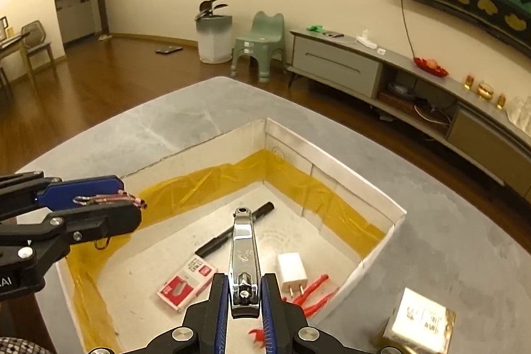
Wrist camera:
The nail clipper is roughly 14 millimeters across.
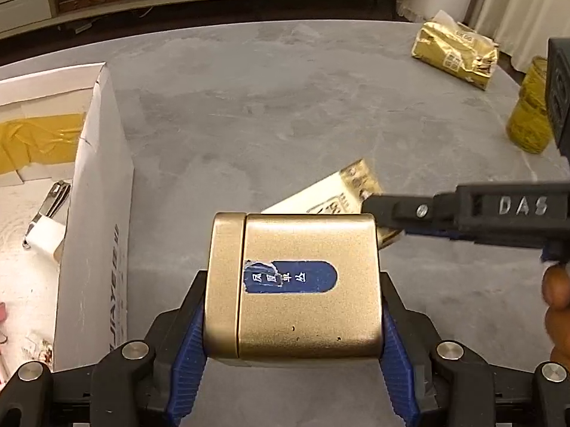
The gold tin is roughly 50 millimeters across.
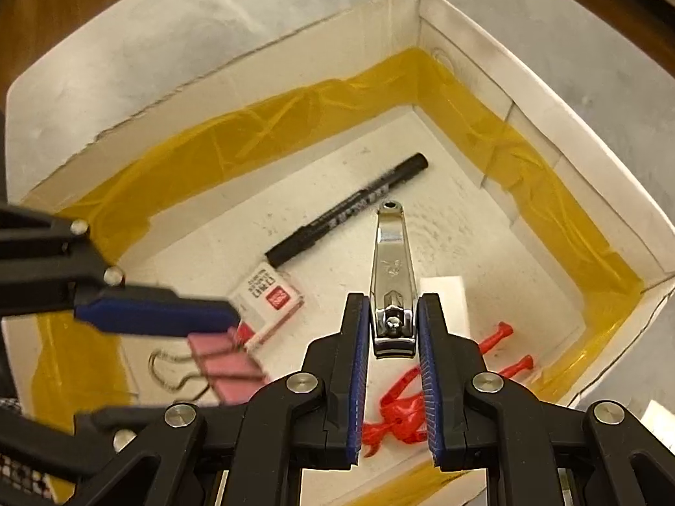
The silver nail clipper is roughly 14 millimeters across.
